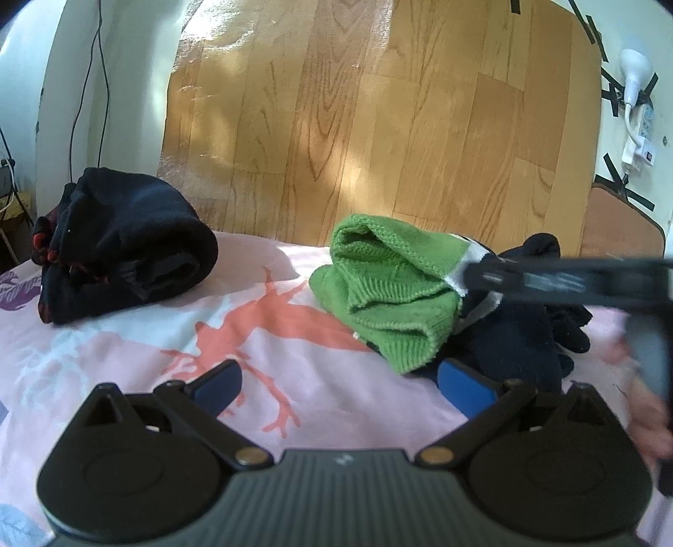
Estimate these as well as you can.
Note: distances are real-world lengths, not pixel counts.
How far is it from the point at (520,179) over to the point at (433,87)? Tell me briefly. The distance is about 210 mm.
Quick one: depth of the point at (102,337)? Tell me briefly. 193 mm from the camera.
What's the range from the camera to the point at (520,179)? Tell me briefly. Maybe 447 mm.
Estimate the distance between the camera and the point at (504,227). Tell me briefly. 479 mm.
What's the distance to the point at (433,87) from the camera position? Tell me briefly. 399 mm from the camera.
